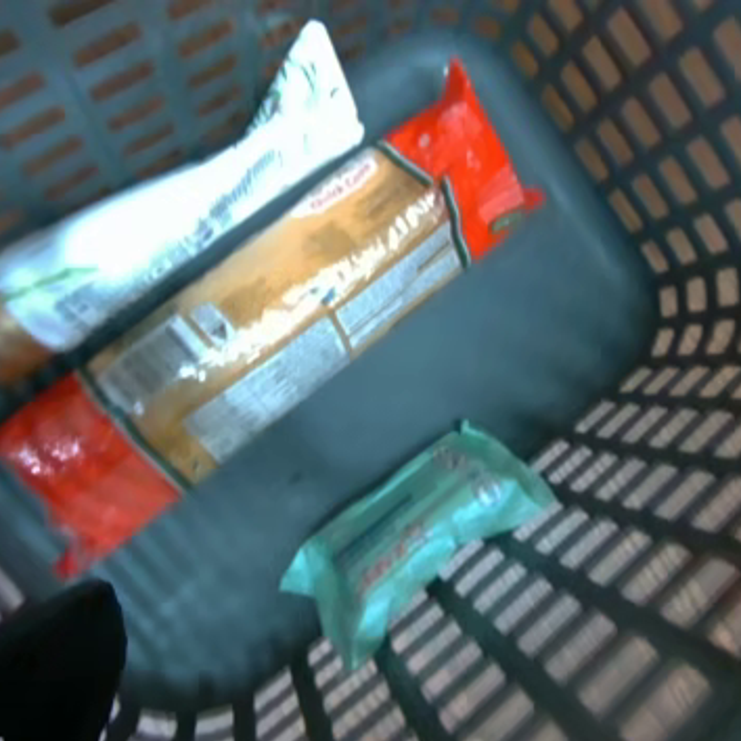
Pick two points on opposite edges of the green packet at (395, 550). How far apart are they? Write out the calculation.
Actual span ≈ 11.9 cm
Edge pixels: (318, 615), (509, 455)
Apparent span = sqrt((509 - 318)^2 + (615 - 455)^2) = 249 px
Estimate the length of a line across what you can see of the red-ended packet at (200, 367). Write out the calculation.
Actual span ≈ 27.6 cm
Edge pixels: (36, 493), (500, 141)
Apparent span = sqrt((500 - 36)^2 + (493 - 141)^2) = 582 px
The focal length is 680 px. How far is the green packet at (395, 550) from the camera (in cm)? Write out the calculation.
Distance = focal length * actual span / apparent span = 680 * 11.9 / 249 = 32.5 cm
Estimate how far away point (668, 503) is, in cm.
25.7
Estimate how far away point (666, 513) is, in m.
0.253
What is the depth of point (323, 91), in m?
0.330
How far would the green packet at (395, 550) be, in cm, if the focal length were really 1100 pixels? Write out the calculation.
Distance = focal length * actual span / apparent span = 1100 * 11.9 / 249 = 52.6 cm
